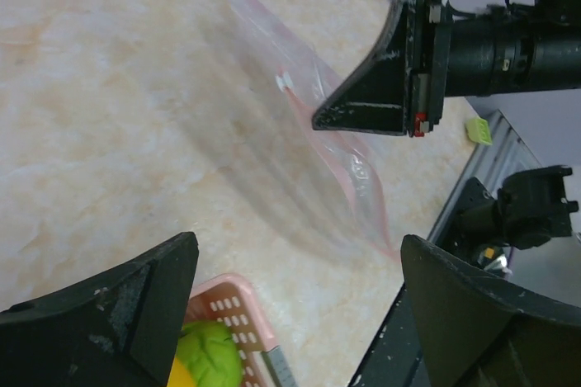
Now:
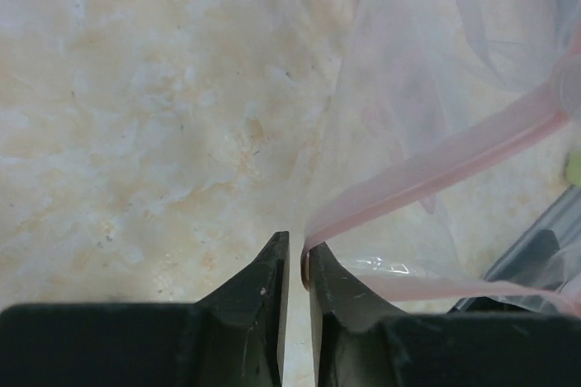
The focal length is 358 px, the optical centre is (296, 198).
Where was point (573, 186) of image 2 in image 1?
[477, 145]
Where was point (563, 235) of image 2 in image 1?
[485, 180]
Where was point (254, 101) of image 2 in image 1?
[233, 108]
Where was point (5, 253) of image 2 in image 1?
[75, 233]
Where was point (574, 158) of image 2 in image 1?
[470, 124]
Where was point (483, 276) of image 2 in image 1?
[436, 218]
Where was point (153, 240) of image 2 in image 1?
[183, 212]
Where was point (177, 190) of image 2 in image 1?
[194, 174]
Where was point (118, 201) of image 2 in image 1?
[152, 186]
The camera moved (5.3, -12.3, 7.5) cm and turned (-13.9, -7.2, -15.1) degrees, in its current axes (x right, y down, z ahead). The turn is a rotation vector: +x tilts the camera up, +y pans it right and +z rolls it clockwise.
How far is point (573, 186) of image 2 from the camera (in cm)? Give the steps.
In image 1: (477, 145)
Lens distortion: small
With the camera's turn undone = (477, 145) rotated by (13.9, 7.2, 15.1) degrees = (570, 108)
Shift in y = 108 − 186 = -78 px
Pixels from centre = 108 − 198 = -90 px
Depth = (focal length × move down − pixels from centre × move ahead) ÷ shift = (358 × (-12.3) − (-90) × 7.5) ÷ (-78) = (-4403.4 − (-675)) ÷ (-78) = -3728.4 ÷ (-78) = 47.8 cm
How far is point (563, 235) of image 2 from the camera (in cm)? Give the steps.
In image 1: (485, 180)
Lens distortion: small
With the camera's turn undone = (485, 180) rotated by (13.9, 7.2, 15.1) degrees = (563, 149)
Shift in y = 149 − 235 = -86 px
Pixels from centre = 149 − 198 = -49 px
Depth = (focal length × move down − pixels from centre × move ahead) ÷ shift = (358 × (-12.3) − (-49) × 7.5) ÷ (-86) = (-4403.4 − (-367.5)) ÷ (-86) = -4035.9 ÷ (-86) = 46.9 cm
